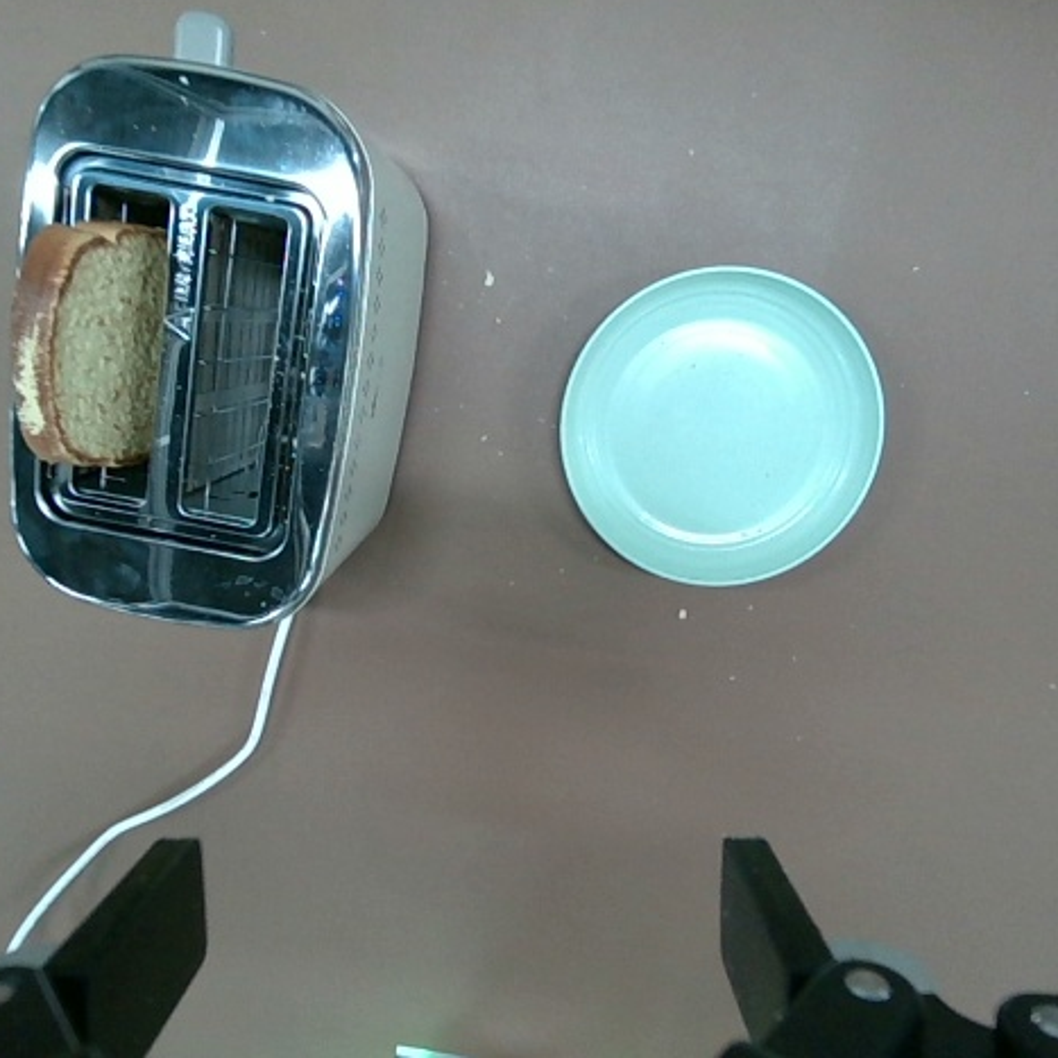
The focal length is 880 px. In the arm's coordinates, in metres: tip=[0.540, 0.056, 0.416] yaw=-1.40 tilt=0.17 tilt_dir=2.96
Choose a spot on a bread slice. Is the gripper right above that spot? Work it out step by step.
Bread slice: pixel (89, 304)
Spot straight below the gripper: (544, 459)
Error right in the picture ≈ -0.179 m
Error up in the picture ≈ 0.103 m
Picture right, in the arm's axes = (cos(yaw), sin(yaw)) = (cos(-1.40), sin(-1.40)) = (0.170, -0.985)
Picture up, in the arm's axes = (-sin(yaw), cos(yaw)) = (0.985, 0.170)
Move = error right · picture right + error up · picture up = -0.179 · (0.170, -0.985) + 0.103 · (0.985, 0.170) = (0.071, 0.194) m
Target = tip + move = (0.540, 0.056) + (0.071, 0.194) = (0.611, 0.250) m
Length of the move = √(0.071² + 0.194²) = 0.207 m
Lined up (within 0.02 m)? 0.207 ≥ 0.02, so no
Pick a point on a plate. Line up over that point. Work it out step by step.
Plate: pixel (723, 417)
Spot straight below the gripper: (544, 459)
Error right in the picture ≈ 0.114 m
Error up in the picture ≈ 0.027 m
Picture right, in the arm's axes = (cos(yaw), sin(yaw)) = (cos(-1.40), sin(-1.40)) = (0.170, -0.985)
Picture up, in the arm's axes = (-sin(yaw), cos(yaw)) = (0.985, 0.170)
Move = error right · picture right + error up · picture up = 0.114 · (0.170, -0.985) + 0.027 · (0.985, 0.170) = (0.046, -0.108) m
Target = tip + move = (0.540, 0.056) + (0.046, -0.108) = (0.586, -0.052) m
Length of the move = √(0.046² + (-0.108)²) = 0.117 m
Lined up already (within 0.02 m)? 0.117 ≥ 0.02, so no
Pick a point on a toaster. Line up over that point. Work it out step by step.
Toaster: pixel (295, 225)
Spot straight below the gripper: (544, 459)
Error right in the picture ≈ -0.099 m
Error up in the picture ≈ 0.134 m
Picture right, in the arm's axes = (cos(yaw), sin(yaw)) = (cos(-1.40), sin(-1.40)) = (0.170, -0.985)
Picture up, in the arm's axes = (-sin(yaw), cos(yaw)) = (0.985, 0.170)
Move = error right · picture right + error up · picture up = -0.099 · (0.170, -0.985) + 0.134 · (0.985, 0.170) = (0.115, 0.120) m
Target = tip + move = (0.540, 0.056) + (0.115, 0.120) = (0.655, 0.176) m
Length of the move = √(0.115² + 0.120²) = 0.166 m
Lined up already (within 0.02 m)? 0.166 ≥ 0.02, so no
